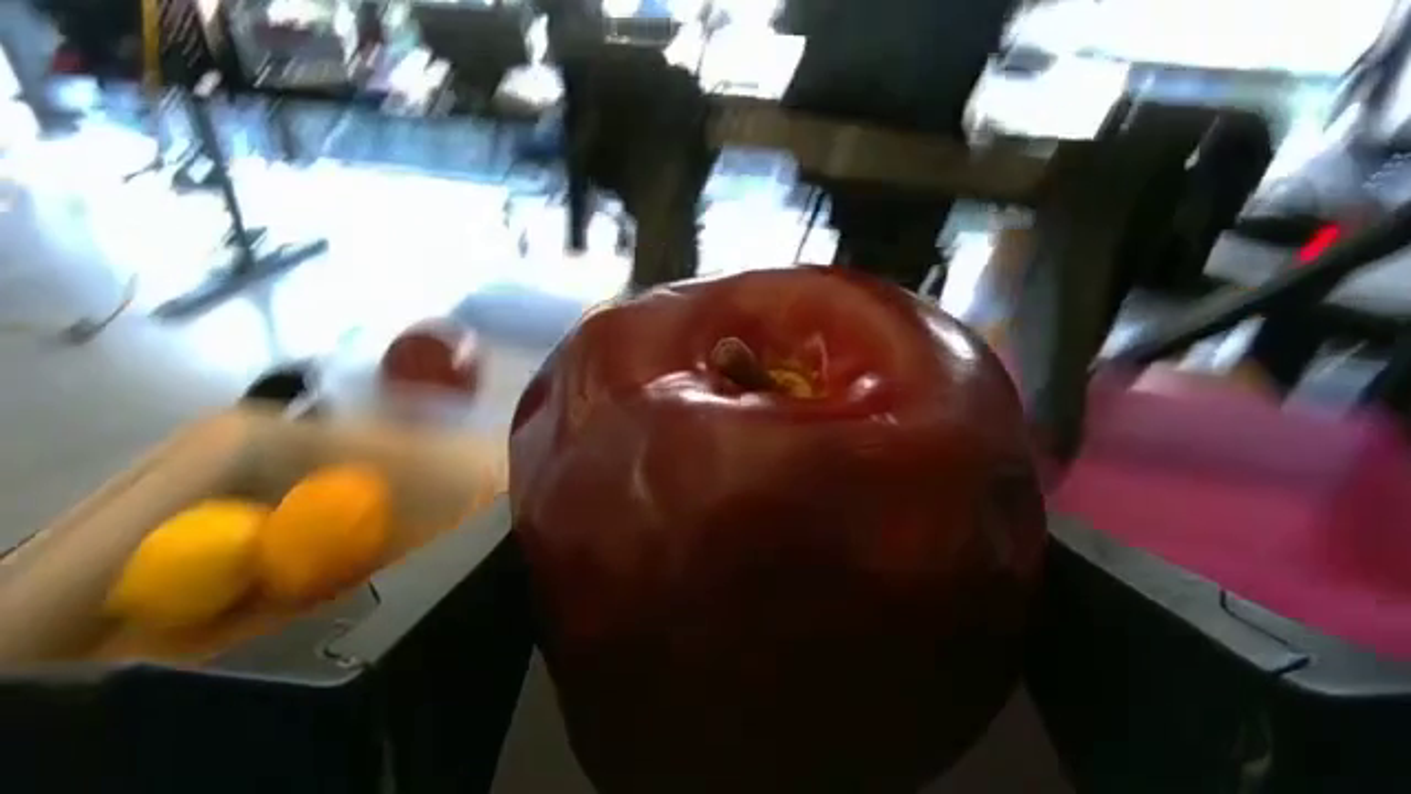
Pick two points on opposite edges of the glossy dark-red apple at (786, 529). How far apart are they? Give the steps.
True size ~ 6.4 cm
Endpoints: (516, 529), (1043, 529)
Apparent size = 1043 - 516 = 527 px
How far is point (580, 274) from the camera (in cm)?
63.9
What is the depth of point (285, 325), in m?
2.349
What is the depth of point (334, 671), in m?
0.056
